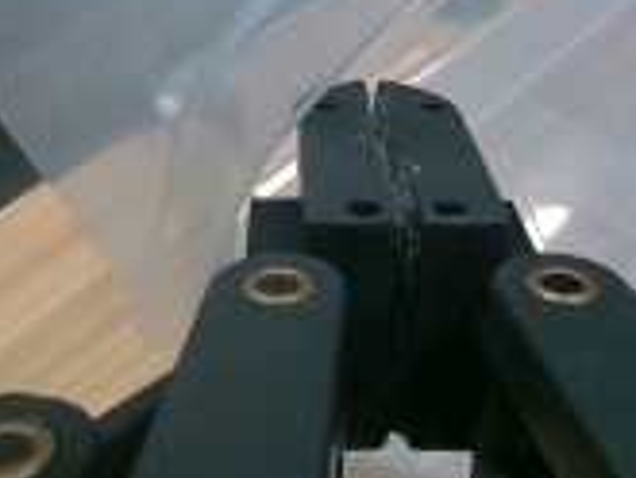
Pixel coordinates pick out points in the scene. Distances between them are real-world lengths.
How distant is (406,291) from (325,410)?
0.029 m

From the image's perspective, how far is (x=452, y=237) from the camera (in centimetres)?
8.5

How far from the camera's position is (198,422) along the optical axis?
0.200ft

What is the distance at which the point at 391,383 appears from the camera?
0.091 meters

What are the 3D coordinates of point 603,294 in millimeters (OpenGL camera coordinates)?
(25, -5, -75)

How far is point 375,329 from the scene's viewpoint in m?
0.088

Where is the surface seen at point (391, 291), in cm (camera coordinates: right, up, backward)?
(0.7, -0.5, -8.7)

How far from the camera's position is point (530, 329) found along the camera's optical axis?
0.070 m

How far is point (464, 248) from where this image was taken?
8.5cm

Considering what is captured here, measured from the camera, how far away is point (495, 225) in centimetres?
8.5

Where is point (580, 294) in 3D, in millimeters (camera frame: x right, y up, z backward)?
(23, -5, -76)

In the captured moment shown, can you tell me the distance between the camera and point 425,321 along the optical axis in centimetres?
8.8

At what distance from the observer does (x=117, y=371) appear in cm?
36.2
